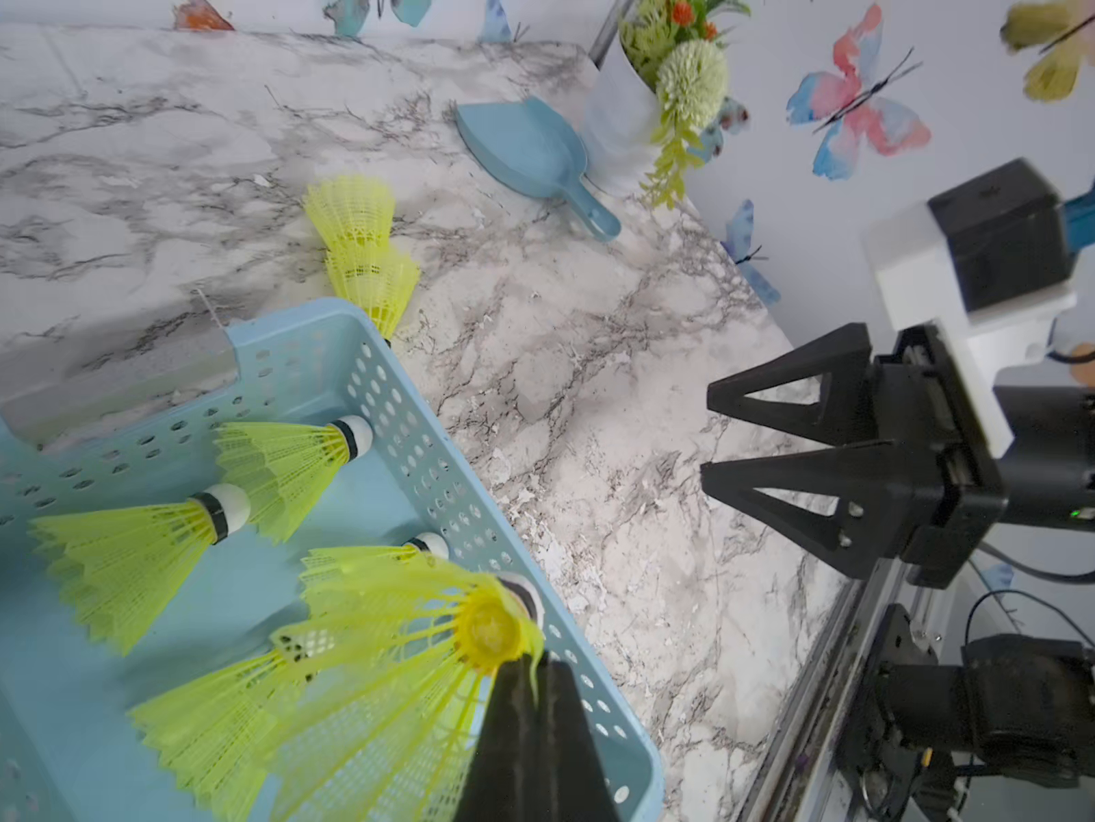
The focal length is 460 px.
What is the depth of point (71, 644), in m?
0.212
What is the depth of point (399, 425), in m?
0.270
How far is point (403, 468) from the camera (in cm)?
29.1
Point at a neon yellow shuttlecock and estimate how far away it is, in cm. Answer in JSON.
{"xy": [348, 203], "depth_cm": 31.8}
